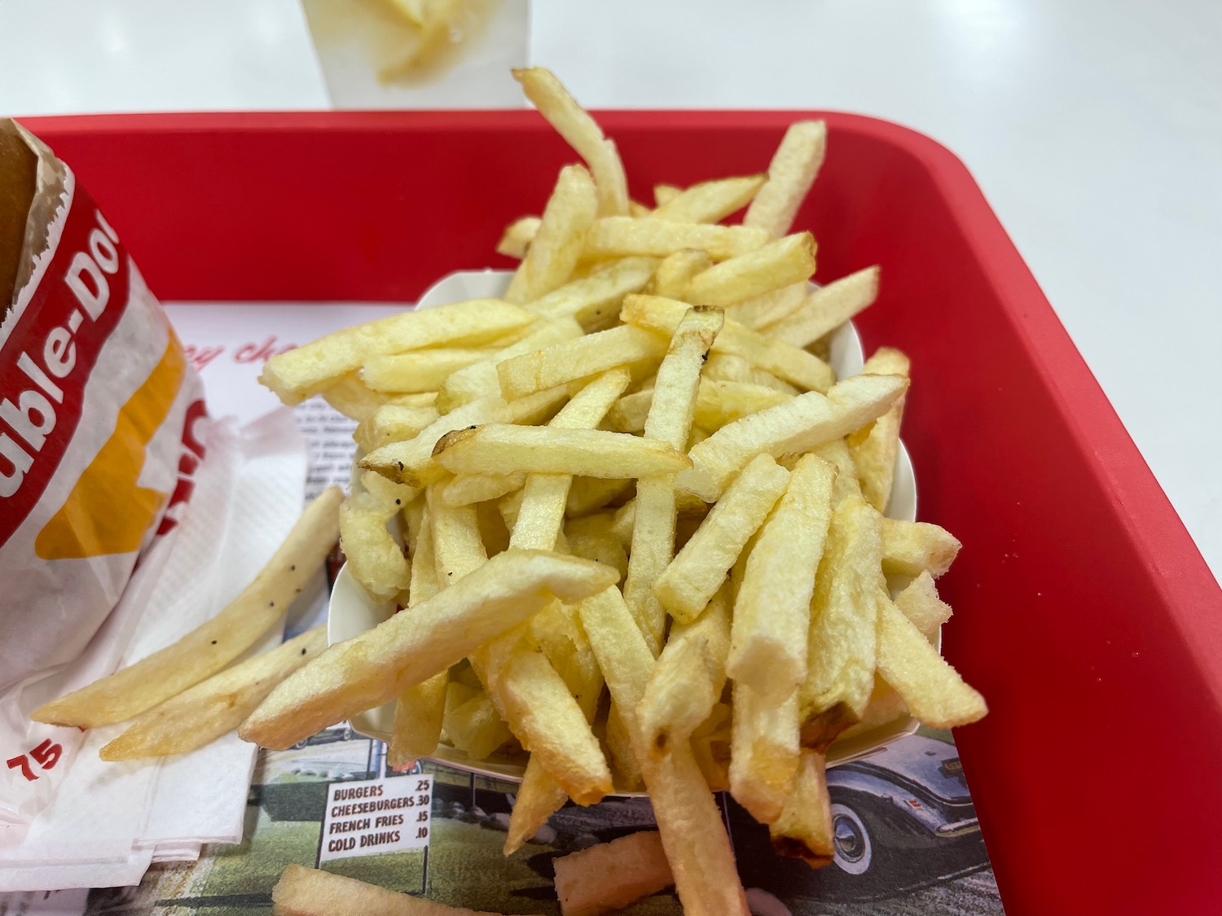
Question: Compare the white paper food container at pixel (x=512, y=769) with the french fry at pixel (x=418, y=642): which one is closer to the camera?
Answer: The french fry.

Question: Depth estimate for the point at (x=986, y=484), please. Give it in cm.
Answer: 18.1 cm.

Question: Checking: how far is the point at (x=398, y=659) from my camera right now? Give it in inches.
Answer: 5.0 in.

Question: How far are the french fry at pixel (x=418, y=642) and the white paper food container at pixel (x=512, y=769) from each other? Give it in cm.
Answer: 3.7 cm.

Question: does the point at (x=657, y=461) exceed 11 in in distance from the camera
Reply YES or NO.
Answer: NO.

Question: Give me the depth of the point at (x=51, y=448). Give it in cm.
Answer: 16.7 cm.

